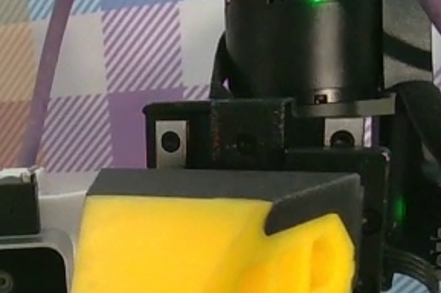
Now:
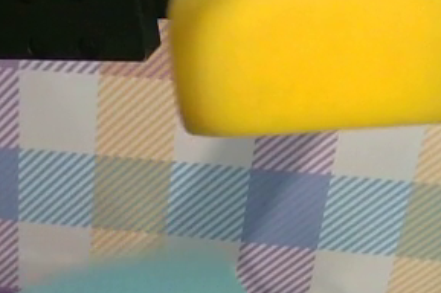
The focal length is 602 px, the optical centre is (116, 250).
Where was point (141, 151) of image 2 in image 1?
hidden
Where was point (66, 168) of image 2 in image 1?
hidden
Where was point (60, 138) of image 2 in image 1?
hidden
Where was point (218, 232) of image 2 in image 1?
out of view
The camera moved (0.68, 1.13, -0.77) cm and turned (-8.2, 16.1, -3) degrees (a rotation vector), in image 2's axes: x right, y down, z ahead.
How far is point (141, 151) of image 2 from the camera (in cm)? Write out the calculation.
Same point in image 1: hidden, so can't triangulate
Depth: about 67.4 cm
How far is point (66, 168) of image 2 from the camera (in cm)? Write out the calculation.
Same point in image 1: hidden, so can't triangulate
Depth: about 69.0 cm
